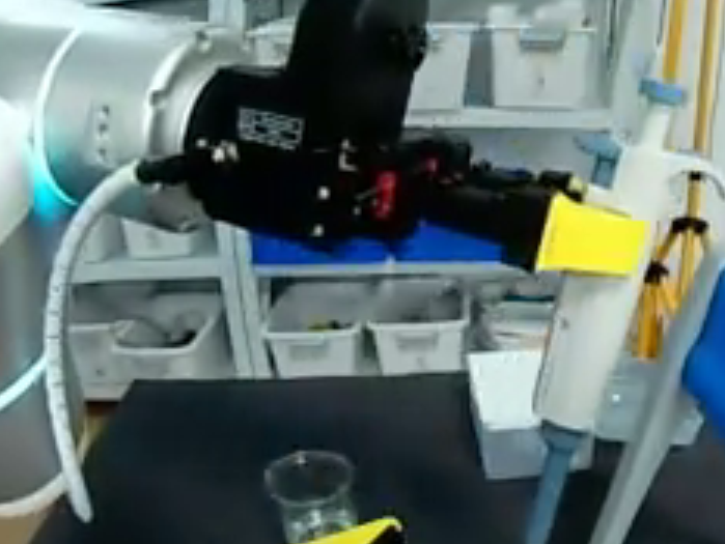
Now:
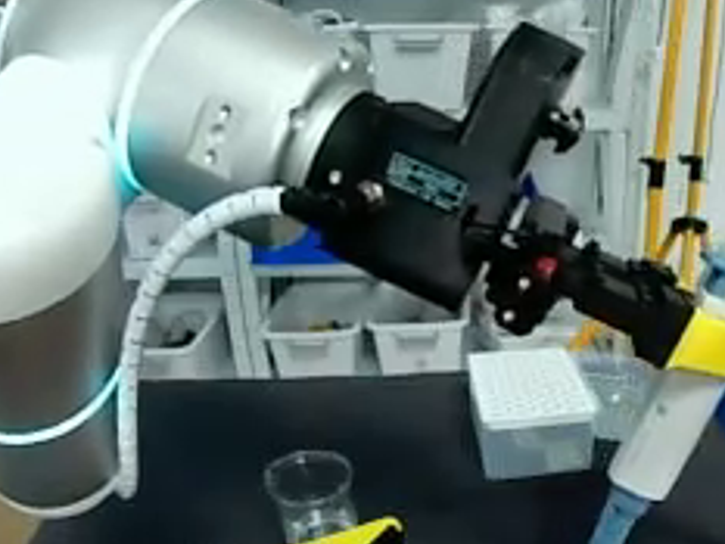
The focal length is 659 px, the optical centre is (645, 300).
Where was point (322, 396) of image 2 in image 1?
[321, 396]
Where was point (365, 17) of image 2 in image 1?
hidden
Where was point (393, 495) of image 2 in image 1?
[393, 496]
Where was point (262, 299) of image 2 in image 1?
[262, 299]
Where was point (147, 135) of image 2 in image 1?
moved
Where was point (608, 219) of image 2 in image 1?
hidden
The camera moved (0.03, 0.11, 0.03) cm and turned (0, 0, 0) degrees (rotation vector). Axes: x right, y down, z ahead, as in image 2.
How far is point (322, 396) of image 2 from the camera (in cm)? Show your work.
Match in image 1: (321, 396)
Lens distortion: too large to triangulate
Depth by eye: about 66.0 cm
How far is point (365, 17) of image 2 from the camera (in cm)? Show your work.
Match in image 1: hidden, so can't triangulate
Depth by eye: about 185.6 cm
